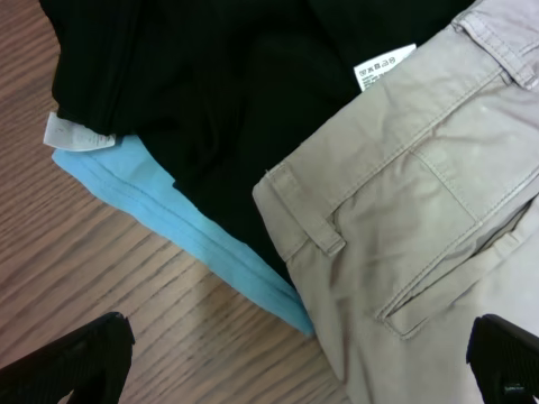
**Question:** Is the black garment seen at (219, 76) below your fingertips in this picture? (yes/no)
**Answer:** No.

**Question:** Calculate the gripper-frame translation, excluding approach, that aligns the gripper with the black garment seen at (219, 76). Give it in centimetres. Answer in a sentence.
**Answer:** The sideways and vertical offset from the gripper's axis to the black garment seen at (219, 76) is 4.2 cm left and 5.2 cm up.

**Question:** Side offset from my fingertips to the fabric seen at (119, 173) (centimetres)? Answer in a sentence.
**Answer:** Laterally, the fabric seen at (119, 173) lies away from the gripper tips by 10.6 cm left.

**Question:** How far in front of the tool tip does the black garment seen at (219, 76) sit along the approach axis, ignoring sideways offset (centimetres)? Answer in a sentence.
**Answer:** In the gripper's forward direction, the gap from the tips to the black garment seen at (219, 76) measures 12.4 cm.

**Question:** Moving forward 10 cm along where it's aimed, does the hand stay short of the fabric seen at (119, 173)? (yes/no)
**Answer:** yes

